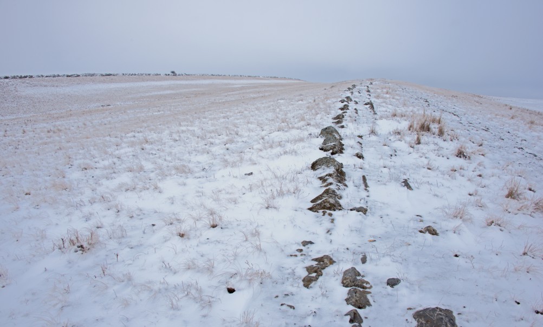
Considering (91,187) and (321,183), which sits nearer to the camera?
(321,183)

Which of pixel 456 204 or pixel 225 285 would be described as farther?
pixel 456 204

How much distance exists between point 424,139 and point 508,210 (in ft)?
13.4

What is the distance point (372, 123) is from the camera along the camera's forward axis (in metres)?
10.2

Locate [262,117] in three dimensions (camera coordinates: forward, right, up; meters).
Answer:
(14.65, -0.53, 2.74)

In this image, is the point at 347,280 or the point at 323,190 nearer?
the point at 347,280

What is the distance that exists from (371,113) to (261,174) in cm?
784

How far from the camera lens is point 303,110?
48.0ft

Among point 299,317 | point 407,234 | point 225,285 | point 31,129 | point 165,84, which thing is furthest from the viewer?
point 165,84

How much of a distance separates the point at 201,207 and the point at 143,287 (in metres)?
2.17

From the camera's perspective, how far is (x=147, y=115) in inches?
830

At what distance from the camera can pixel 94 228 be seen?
4.89 m

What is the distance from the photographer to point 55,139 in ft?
45.6

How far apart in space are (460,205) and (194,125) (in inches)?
522

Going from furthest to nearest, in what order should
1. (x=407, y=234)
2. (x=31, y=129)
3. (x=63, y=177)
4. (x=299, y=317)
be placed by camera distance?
1. (x=31, y=129)
2. (x=63, y=177)
3. (x=407, y=234)
4. (x=299, y=317)

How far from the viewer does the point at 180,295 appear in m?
3.12

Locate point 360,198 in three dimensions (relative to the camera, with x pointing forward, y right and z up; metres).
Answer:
(4.97, 1.81, -0.71)

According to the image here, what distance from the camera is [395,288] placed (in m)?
2.91

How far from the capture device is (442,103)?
678 inches

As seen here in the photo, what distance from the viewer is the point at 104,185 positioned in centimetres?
716

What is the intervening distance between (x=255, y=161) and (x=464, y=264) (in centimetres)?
555

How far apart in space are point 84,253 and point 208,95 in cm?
3426

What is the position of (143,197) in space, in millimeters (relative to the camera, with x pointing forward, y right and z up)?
(6145, -3212, -862)
